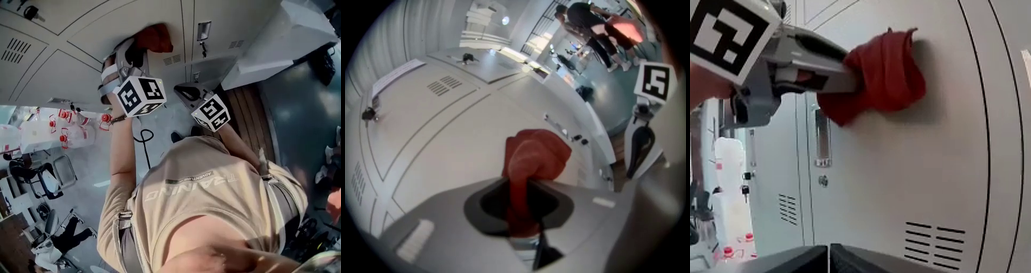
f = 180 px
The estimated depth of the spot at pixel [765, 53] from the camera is 12.5 centimeters.
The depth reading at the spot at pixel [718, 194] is 115.7 centimeters.
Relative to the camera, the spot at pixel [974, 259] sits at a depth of 15.0 centimeters.
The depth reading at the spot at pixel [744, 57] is 11.4 centimeters.
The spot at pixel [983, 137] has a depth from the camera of 16.0 centimeters.
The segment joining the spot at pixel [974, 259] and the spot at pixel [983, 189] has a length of 7.5 centimeters.
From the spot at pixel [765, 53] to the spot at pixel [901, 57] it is 11.7 centimeters.
